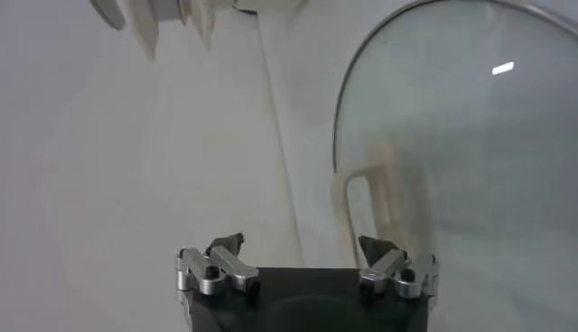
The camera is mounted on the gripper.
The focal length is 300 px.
The distance from the camera to the spot at (15, 290) is 49 cm.
The camera is separated from the cover located at (470, 153) by 18 cm.
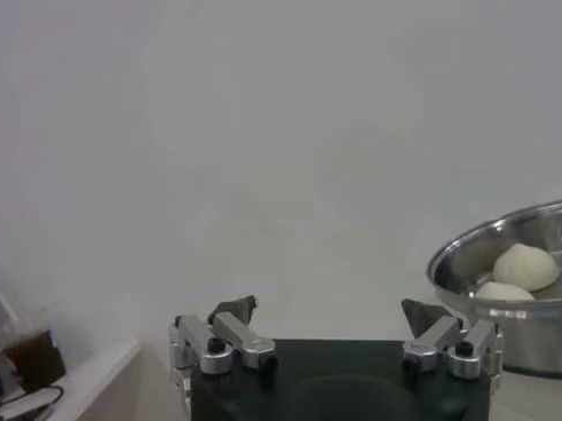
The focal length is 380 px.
The distance from the camera to the spot at (12, 57) is 70 cm.
The camera is separated from the spot at (142, 201) by 70 cm.
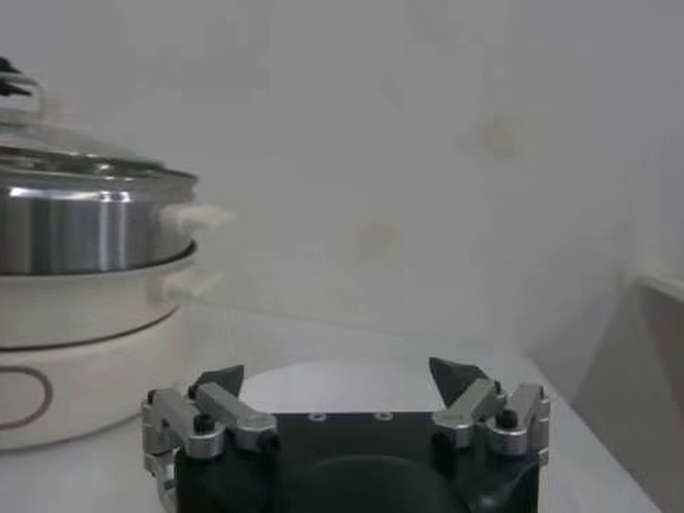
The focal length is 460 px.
The distance from the camera to the spot at (213, 328) is 65 cm.
The camera is separated from the spot at (177, 190) by 40 cm.
